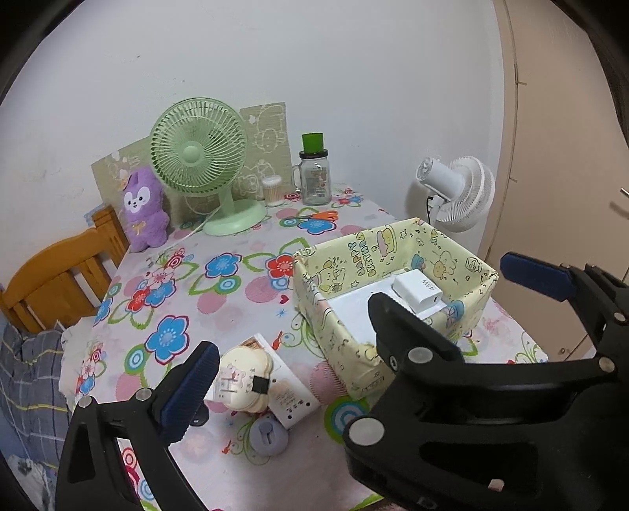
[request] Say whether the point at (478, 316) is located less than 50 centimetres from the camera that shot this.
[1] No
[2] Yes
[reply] 2
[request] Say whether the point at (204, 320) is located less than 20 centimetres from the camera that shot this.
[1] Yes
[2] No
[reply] 2
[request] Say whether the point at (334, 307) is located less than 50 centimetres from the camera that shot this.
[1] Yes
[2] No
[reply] 1
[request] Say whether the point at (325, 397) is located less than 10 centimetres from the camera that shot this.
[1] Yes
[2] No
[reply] 2
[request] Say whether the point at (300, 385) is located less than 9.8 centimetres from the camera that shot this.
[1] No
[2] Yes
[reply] 1
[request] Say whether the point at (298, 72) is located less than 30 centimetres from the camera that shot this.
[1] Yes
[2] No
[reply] 2
